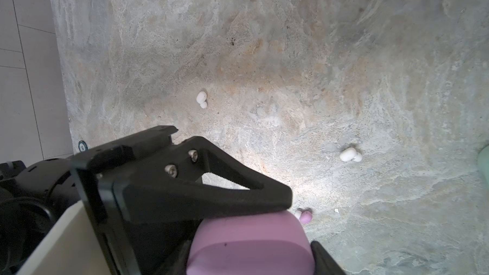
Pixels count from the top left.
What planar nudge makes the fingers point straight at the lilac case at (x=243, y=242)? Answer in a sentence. Go 0.002 meters left and 0.020 meters up.
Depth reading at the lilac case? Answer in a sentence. That's 0.076 meters.
